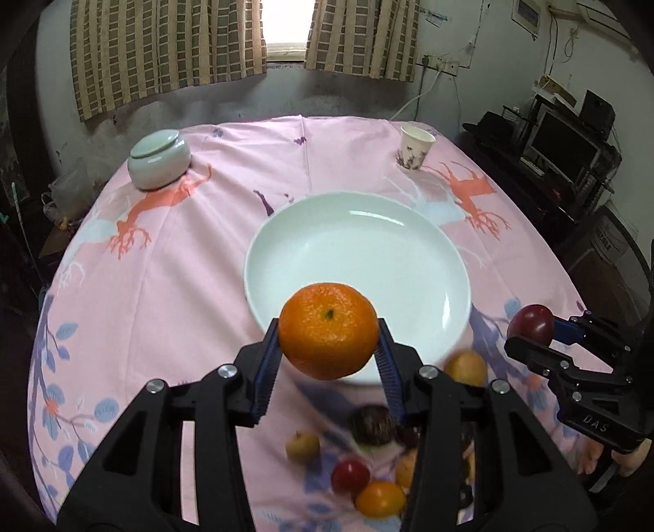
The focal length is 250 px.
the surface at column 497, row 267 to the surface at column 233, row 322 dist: 36.5 cm
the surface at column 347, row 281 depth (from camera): 28.4 cm
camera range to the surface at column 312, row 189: 40.3 cm
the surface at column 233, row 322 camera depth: 24.0 cm
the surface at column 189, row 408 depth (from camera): 6.1 cm
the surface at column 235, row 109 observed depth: 90.9 cm
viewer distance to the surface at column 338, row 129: 56.1 cm
